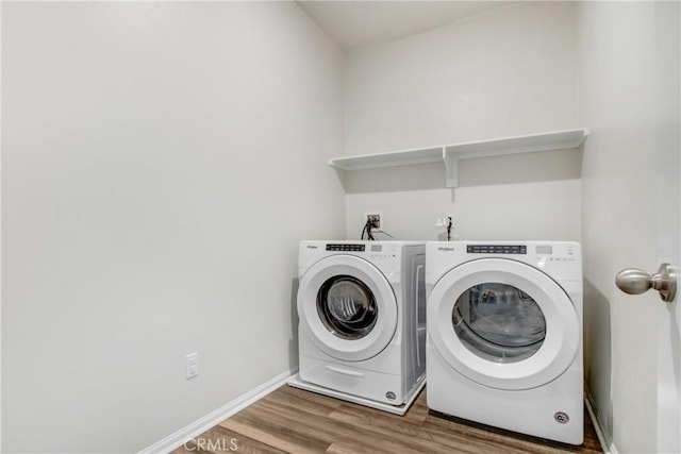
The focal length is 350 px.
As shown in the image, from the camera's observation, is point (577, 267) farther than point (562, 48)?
No

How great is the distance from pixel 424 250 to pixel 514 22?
1.59 meters

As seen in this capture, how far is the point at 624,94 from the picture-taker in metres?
1.17

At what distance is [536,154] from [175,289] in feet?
7.05

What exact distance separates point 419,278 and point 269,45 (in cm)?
155

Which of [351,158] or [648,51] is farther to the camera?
[351,158]

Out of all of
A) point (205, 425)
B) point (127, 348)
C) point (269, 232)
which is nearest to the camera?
point (127, 348)

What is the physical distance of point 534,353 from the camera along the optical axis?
4.75 feet

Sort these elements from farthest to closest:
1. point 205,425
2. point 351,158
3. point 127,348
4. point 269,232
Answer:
point 351,158, point 269,232, point 205,425, point 127,348

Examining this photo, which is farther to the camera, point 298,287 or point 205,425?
point 298,287

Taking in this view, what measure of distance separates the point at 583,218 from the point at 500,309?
87cm

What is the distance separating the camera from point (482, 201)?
7.56ft

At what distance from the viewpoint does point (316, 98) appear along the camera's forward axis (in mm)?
2432

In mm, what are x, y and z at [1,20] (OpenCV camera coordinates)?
(-954, -581, 986)

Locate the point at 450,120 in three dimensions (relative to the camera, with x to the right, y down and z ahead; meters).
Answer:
(0.76, -0.73, 2.40)

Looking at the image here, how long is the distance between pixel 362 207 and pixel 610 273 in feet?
5.36

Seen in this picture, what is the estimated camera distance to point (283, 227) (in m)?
2.04

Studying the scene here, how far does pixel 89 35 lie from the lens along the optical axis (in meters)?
1.18

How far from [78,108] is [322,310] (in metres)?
1.38

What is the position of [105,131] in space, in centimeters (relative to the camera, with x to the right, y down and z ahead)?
(-82, -33, 122)

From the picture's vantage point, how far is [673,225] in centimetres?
53

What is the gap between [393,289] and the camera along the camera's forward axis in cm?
168

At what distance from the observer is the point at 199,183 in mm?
1547
